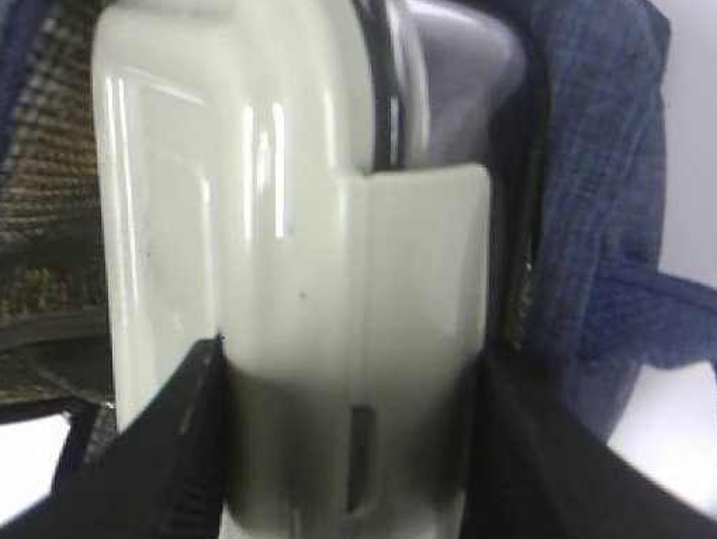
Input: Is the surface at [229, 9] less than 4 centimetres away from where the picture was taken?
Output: No.
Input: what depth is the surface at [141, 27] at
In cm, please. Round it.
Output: About 12 centimetres.
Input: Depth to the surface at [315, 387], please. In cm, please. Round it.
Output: About 9 centimetres.
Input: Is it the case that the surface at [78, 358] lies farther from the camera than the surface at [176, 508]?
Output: Yes.
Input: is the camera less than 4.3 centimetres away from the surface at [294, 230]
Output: No.
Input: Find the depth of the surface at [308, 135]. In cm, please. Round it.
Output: About 9 centimetres.
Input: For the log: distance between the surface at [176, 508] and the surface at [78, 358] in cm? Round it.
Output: About 15 centimetres.
